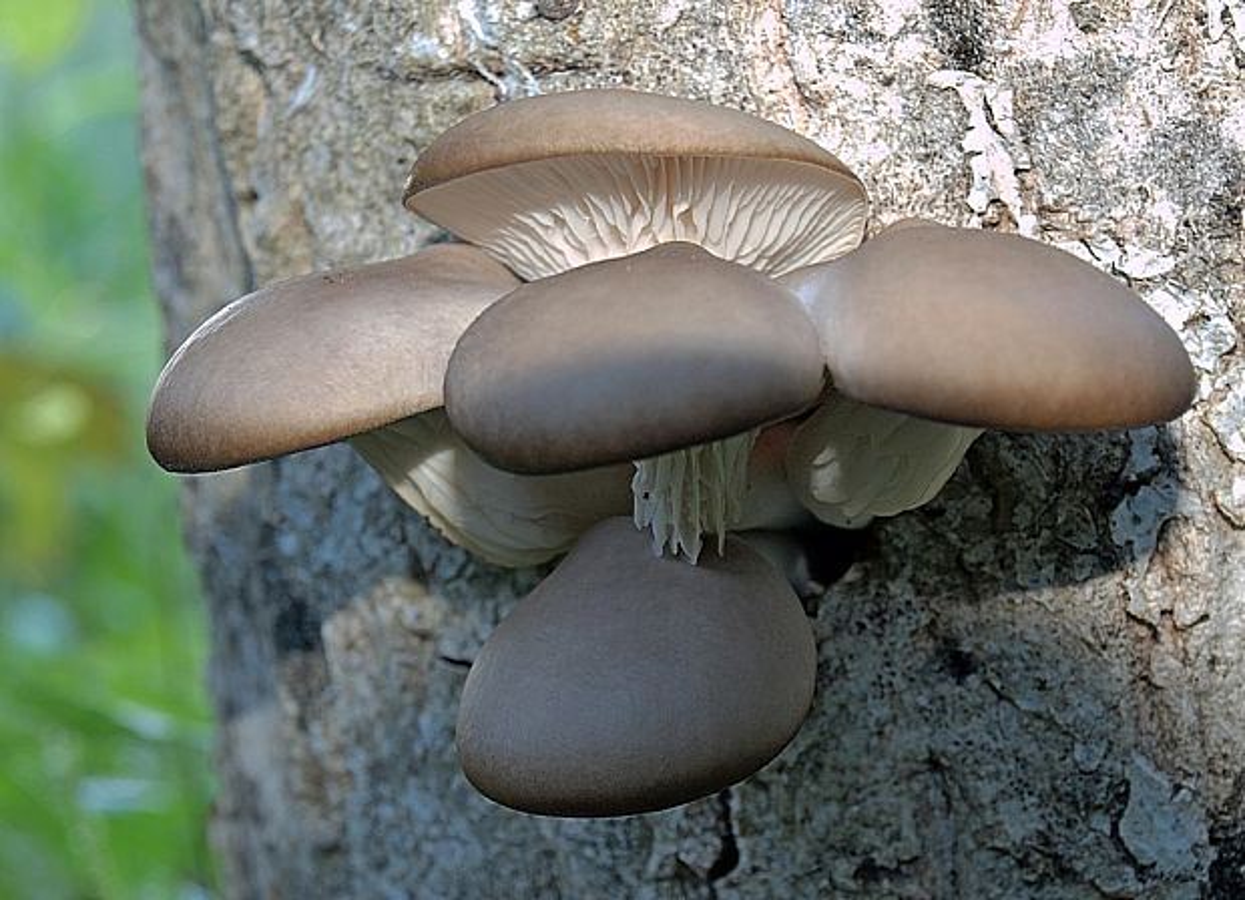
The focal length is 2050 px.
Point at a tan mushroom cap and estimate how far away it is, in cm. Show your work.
Position in the image: (633, 183)
Edges: (412, 171), (862, 195)
Size in the image = √((862 − 412)² + (195 − 171)²) = 451 px
True size ≈ 7.0 cm
Distance from the camera = focal length × true size ÷ size in the image = 2050 × 7.0 ÷ 451 = 31.8 cm
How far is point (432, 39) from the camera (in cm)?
38.9
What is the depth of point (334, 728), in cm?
43.6
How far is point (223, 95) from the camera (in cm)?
43.5
